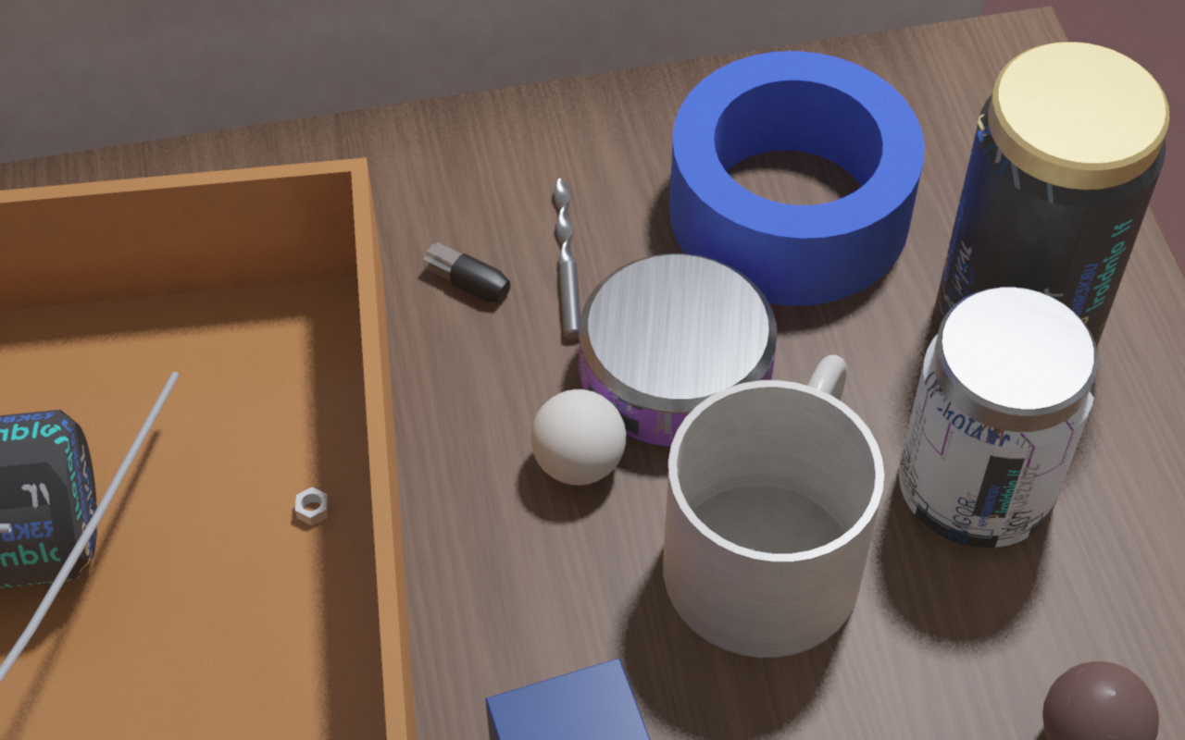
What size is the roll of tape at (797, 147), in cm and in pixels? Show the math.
True span ≈ 12.1 cm
Edges: (782, 303), (807, 53)
Span in the image = √((807 - 782)² + (303 - 53)²) = 251 px
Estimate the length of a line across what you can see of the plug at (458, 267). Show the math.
True span ≈ 4.3 cm
Edges: (427, 252), (507, 292)
Span in the image = √((507 - 427)² + (292 - 252)²) = 89 px
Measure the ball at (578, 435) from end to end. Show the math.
True span ≈ 3.9 cm
Edges: (578, 389), (578, 484)
Span in the image = 484 - 389 = 95 px
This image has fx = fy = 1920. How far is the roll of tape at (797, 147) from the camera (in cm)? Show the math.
Depth = focal length · true span / span in the image = 1920 · 12.1 / 251 = 92.6 cm
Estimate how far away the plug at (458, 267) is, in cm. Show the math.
Depth = focal length · true span / span in the image = 1920 · 4.3 / 89 = 92.8 cm
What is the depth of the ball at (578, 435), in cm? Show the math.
Depth = focal length · true span / span in the image = 1920 · 3.9 / 95 = 78.8 cm
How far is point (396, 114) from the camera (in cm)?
93.9
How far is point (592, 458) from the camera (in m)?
0.79
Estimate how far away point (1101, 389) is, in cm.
84.3
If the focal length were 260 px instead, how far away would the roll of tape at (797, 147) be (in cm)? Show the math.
Depth = focal length · true span / span in the image = 260 · 12.1 / 251 = 12.5 cm
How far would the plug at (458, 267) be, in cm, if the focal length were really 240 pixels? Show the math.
Depth = focal length · true span / span in the image = 240 · 4.3 / 89 = 11.6 cm
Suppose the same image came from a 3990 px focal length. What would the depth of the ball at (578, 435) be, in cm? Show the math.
Depth = focal length · true span / span in the image = 3990 · 3.9 / 95 = 163.8 cm
